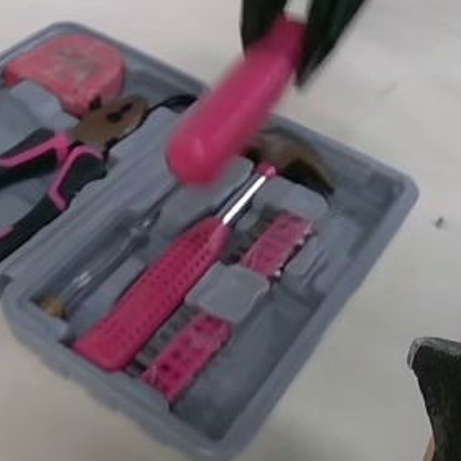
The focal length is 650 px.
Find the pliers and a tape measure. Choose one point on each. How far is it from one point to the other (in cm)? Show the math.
Pliers: pixel (38, 219), depth: about 31.0 cm
Tape measure: pixel (60, 73), depth: about 37.3 cm
Offset in the image plane: about 9.3 cm
Depth offset = 37.3 - 31.0 = 6.3 cm
Distance = sqrt(offset in the image plane^2 + depth offset^2) = sqrt(9.3^2 + 6.3^2) = 11.2 cm
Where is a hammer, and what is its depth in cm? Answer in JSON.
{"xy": [176, 269], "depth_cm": 29.2}
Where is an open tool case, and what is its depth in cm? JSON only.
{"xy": [265, 376], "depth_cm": 27.3}
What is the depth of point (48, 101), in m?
0.363
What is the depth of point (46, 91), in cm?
36.8
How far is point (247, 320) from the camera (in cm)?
28.4
